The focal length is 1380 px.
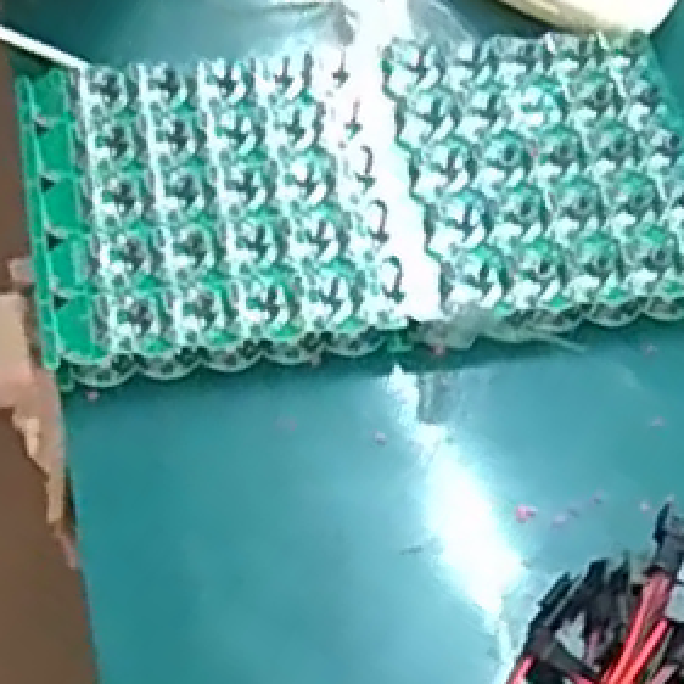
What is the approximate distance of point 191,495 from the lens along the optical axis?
38.0cm

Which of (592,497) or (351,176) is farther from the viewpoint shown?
(351,176)

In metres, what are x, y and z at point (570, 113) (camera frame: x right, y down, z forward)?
(0.074, -0.074, 0.454)

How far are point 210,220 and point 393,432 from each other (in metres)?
0.09

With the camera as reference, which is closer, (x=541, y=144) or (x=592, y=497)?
(x=592, y=497)

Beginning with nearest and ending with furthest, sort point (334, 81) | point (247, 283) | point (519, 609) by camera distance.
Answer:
point (519, 609) → point (247, 283) → point (334, 81)

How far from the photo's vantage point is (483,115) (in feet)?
1.48

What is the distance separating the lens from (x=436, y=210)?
0.43m

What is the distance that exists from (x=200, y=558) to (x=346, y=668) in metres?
0.05

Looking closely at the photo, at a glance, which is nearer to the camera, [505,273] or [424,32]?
[505,273]

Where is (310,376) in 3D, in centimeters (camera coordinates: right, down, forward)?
(-0.9, 1.0, 41.0)

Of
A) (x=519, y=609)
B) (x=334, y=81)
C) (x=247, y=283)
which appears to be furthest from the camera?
(x=334, y=81)

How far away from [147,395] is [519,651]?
12.9 cm

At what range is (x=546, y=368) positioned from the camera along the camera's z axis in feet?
1.36

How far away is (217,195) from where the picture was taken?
42.3 cm

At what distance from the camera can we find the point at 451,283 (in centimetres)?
41.3

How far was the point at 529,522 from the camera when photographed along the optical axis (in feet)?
1.26

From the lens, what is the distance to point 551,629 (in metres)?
0.36

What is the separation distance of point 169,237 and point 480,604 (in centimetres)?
14.2

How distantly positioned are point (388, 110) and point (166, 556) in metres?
0.17

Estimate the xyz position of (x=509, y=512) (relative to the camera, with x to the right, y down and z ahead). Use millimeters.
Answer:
(47, 48, 386)

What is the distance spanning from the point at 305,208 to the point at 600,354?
9.9cm

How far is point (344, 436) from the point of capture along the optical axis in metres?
0.40
